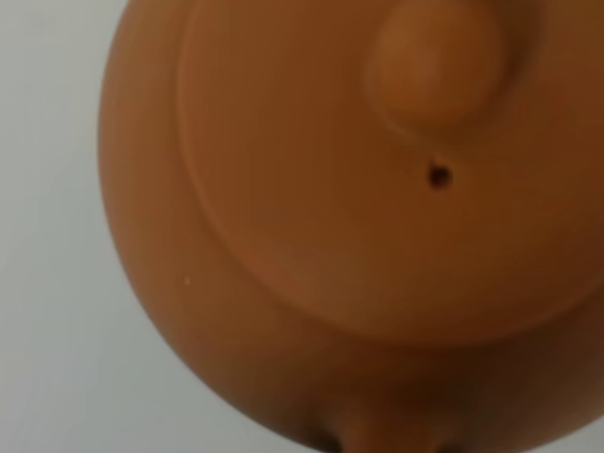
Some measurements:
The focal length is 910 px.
closer to camera (the spot at (485,74) vs the spot at (69,17)) ... spot at (485,74)
distance camera to the spot at (461,425) (centimeters) ... 9.4
est. distance the spot at (455,416) to the spot at (20,242) (centimeters) ... 28.8
